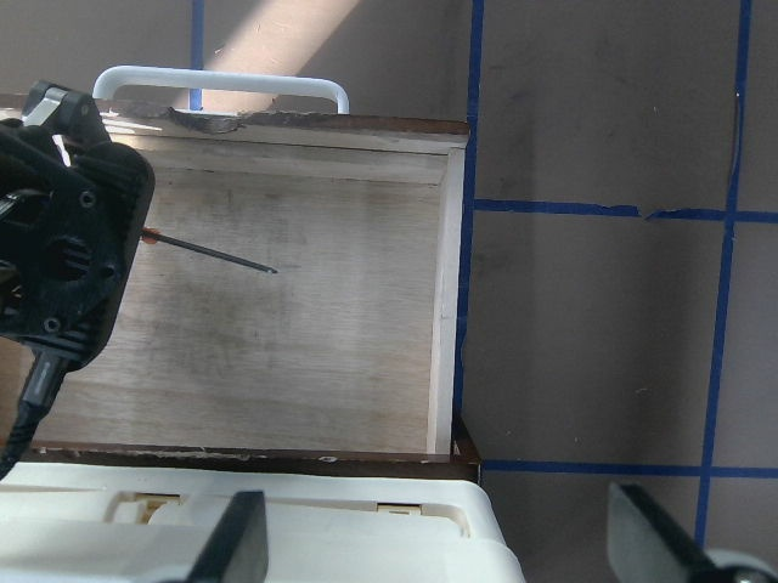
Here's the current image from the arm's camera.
Give the lateral move that would center the gripper on the white bar handle near (x=119, y=75).
Answer: 18.8 cm left
Forward gap along the gripper's axis between gripper tips and the white bar handle near (x=119, y=75)?
Answer: 21.8 cm
Determine the vertical component, in the gripper camera image, of the white bar handle near (x=119, y=75)'s offset from the gripper's pointing line.
Answer: 17.6 cm up
